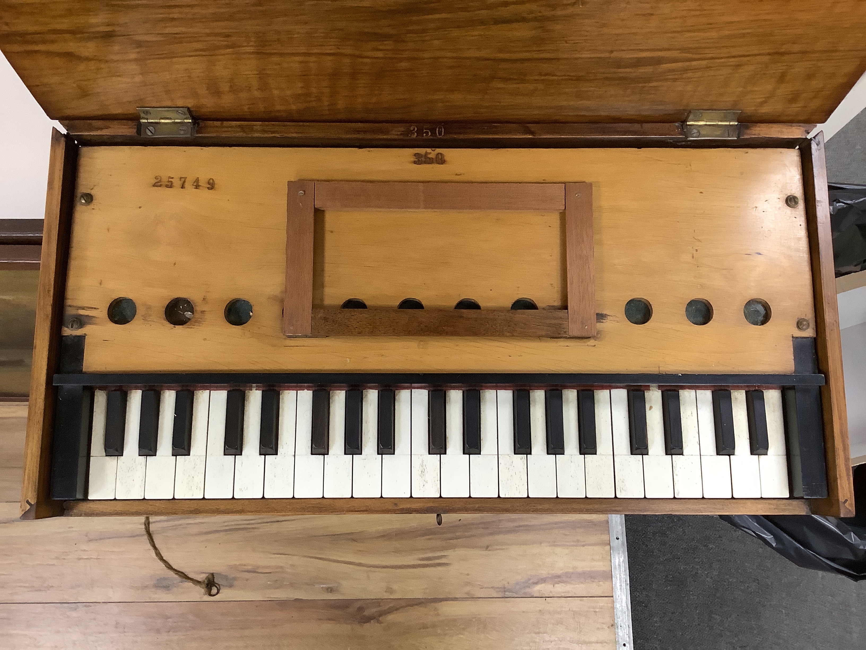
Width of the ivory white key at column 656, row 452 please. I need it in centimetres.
2.0 cm
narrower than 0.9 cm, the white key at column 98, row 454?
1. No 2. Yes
1. No
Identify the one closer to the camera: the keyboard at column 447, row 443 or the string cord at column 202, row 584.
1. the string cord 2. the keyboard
2. the keyboard
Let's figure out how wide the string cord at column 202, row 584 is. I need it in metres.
0.006 m
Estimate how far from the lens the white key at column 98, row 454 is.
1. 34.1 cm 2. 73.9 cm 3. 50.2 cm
3. 50.2 cm
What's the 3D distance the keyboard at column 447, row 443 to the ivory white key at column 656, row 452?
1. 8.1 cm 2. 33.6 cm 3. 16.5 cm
3. 16.5 cm
